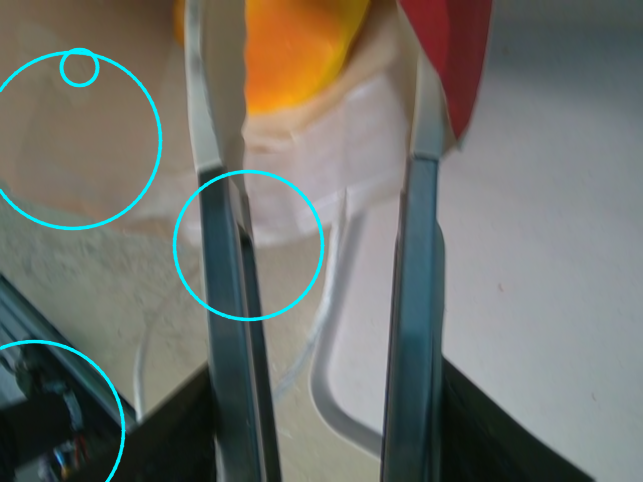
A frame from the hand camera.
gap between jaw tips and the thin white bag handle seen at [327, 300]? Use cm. 16.7 centimeters
